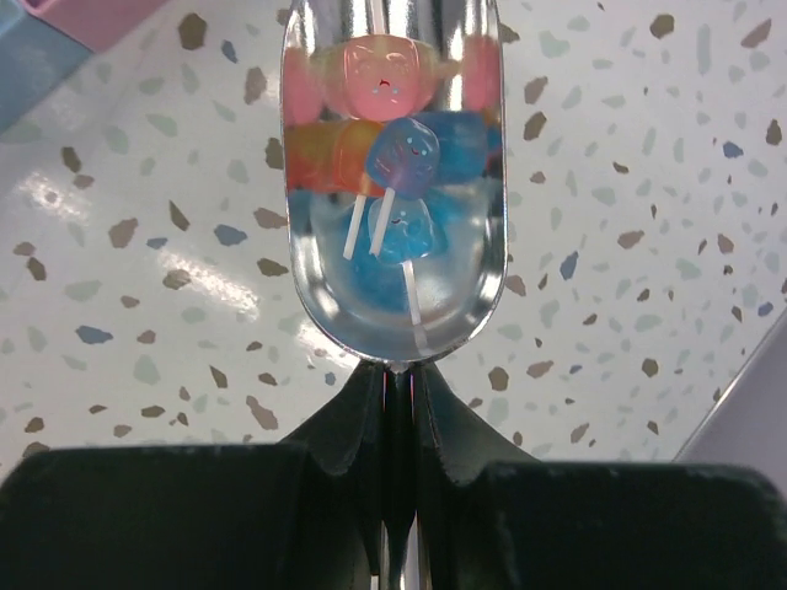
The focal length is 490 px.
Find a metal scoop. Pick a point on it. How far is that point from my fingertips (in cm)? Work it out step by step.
Where the fingertips would meet: at (398, 360), depth ≈ 14.9 cm
Metal scoop: at (400, 298), depth ≈ 12.5 cm
Ahead = object depth - fingertip depth = 12.5 - 14.9 = -2.4 cm
Right of the fingertips ≈ 0.1 cm
Down from the fingertips ≈ -1.9 cm
Distance = sqrt(ahead^2 + right^2 + down^2) = sqrt((-2.4)^2 + 0.1^2 + (-1.9)^2) = 3.1 cm
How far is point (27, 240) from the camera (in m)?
0.271
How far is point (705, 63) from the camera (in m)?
0.339
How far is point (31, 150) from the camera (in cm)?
26.0
